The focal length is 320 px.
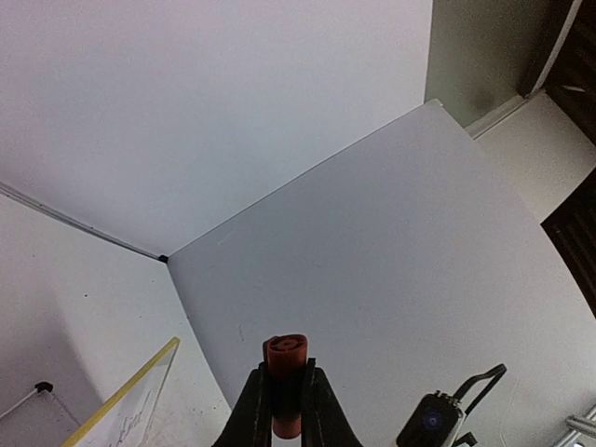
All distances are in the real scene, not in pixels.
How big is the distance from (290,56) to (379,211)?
1.550ft

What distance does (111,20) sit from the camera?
322 mm

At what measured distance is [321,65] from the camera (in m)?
0.596

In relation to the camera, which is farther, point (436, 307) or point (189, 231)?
point (189, 231)

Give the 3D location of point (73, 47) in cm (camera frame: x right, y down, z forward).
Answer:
(-29.6, -23.3, 31.9)

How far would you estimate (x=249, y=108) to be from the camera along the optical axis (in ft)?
1.985

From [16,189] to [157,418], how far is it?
1.591 feet

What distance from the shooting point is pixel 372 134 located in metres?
0.914

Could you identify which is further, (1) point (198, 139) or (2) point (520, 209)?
(2) point (520, 209)

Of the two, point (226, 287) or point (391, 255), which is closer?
point (391, 255)

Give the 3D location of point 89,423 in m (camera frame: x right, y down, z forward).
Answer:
(-0.137, 0.141, 0.156)

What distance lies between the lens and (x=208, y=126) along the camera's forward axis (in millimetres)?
588

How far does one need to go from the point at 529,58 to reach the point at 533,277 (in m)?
1.177

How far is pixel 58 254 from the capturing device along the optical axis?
0.455 meters

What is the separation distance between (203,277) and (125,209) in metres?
0.320

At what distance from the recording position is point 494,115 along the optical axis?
4.570 feet

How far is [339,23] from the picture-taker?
0.519m
